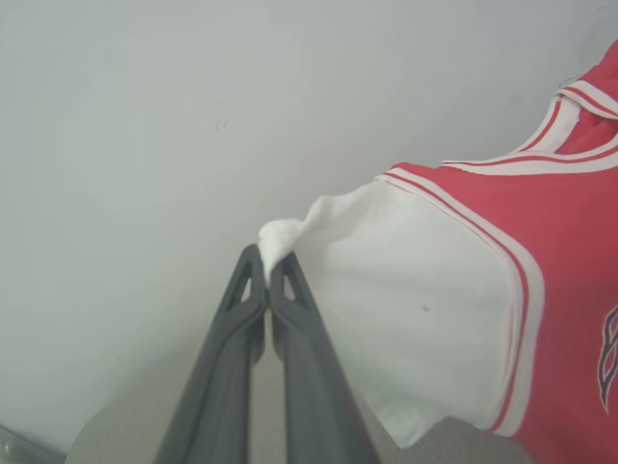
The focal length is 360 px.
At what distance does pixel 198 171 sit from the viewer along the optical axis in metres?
0.538

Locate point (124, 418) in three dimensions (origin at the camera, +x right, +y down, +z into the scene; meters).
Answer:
(-0.259, 0.262, 0.479)

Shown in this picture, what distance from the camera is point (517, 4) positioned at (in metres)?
0.583

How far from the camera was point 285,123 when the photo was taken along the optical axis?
54.8 cm

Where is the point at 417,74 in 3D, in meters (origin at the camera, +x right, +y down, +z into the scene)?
(0.176, -0.257, 0.582)

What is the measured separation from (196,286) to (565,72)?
795mm

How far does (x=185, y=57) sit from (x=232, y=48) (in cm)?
6.5

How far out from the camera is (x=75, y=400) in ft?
2.201

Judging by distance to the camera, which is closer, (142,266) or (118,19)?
(118,19)

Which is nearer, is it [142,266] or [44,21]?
[44,21]

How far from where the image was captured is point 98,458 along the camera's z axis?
44.0 cm

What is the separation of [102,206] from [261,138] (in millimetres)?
263

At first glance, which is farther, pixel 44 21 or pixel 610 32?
pixel 610 32

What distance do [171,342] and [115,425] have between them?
20.8 cm

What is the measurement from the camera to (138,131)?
0.485 meters

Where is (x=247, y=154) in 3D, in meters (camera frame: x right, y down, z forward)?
(-0.096, -0.122, 0.551)

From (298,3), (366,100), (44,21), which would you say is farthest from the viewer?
(366,100)

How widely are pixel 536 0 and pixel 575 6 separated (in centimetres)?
9.4

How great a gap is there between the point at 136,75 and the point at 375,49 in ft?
1.144

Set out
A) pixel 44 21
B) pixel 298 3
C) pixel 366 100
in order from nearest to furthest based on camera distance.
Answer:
pixel 44 21
pixel 298 3
pixel 366 100

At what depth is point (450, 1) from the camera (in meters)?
0.544

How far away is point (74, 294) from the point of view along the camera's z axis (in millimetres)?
566

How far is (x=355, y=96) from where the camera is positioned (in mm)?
564
